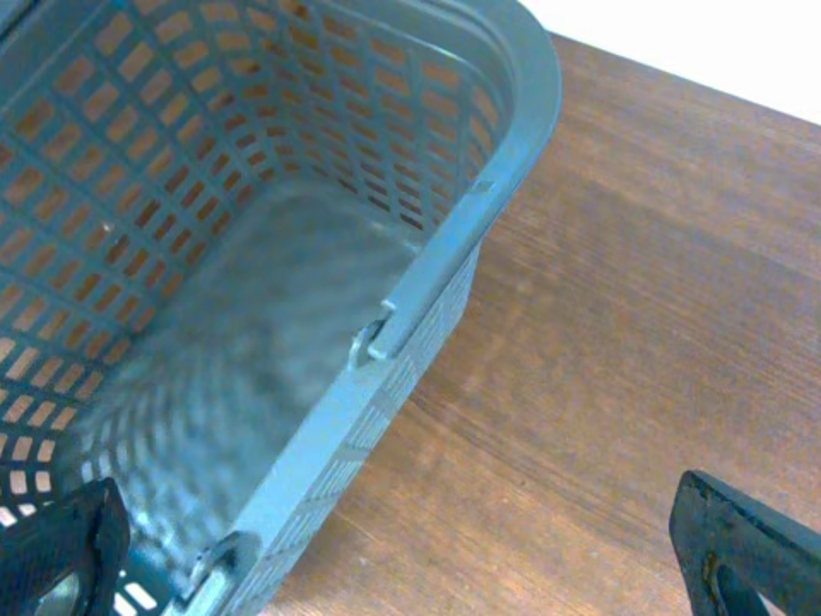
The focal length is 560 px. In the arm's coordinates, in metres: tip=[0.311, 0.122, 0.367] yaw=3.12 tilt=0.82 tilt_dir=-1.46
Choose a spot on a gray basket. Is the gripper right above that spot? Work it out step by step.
Gray basket: pixel (183, 195)
Where the gripper would land: (467, 513)
Offset right in the image ≈ -0.223 m
Offset up in the image ≈ 0.246 m
Image right, in the arm's axes = (cos(yaw), sin(yaw)) = (cos(3.12), sin(3.12)) = (-1.000, 0.022)
Image up, in the arm's axes = (-sin(yaw), cos(yaw)) = (-0.022, -1.000)
Move = offset right × image right + offset up × image up = -0.223 × (-1.000, 0.022) + 0.246 × (-0.022, -1.000) = (0.218, -0.251) m
Goal = tip + move = (0.311, 0.122) + (0.218, -0.251) = (0.529, -0.129) m
Distance to move = √(0.218² + (-0.251)²) = 0.332 m
Lined up (within 0.02 m)? 0.332 ≥ 0.02, so no
